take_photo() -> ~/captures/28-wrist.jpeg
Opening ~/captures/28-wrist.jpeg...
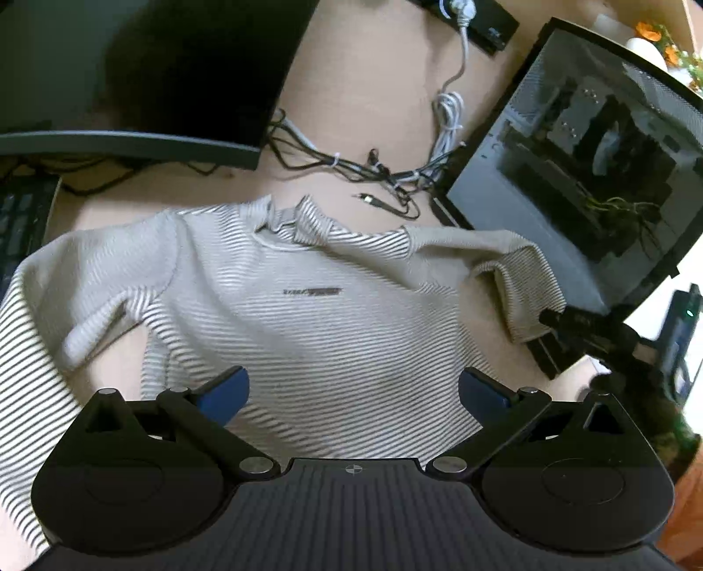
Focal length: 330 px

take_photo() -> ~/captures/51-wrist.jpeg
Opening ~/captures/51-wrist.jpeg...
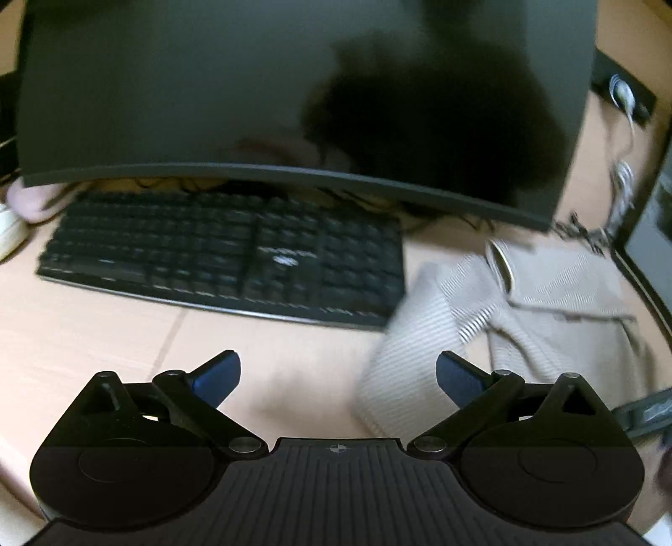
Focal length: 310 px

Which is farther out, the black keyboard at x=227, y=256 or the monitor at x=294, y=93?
The black keyboard
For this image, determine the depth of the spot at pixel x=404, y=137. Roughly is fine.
About 10 inches
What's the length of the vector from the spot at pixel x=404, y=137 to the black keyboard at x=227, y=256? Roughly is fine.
About 8 inches
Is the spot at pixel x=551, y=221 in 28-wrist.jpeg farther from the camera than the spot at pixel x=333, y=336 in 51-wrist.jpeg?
Yes
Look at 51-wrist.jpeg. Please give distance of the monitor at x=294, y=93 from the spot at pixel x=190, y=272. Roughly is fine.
About 8 inches
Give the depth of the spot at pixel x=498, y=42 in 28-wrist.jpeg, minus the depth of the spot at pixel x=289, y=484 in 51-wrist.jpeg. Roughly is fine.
12 inches
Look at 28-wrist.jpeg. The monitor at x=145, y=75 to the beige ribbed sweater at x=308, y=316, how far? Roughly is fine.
About 8 inches
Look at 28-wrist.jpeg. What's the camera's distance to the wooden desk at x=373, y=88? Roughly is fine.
About 16 inches
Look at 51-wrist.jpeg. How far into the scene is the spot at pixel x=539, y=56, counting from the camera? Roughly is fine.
About 7 inches
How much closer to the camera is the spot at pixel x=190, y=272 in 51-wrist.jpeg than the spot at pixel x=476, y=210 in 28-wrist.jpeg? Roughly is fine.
6 inches
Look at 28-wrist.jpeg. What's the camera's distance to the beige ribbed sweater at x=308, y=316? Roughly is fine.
About 10 inches
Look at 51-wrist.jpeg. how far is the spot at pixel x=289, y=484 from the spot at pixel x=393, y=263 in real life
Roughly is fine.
About 11 inches
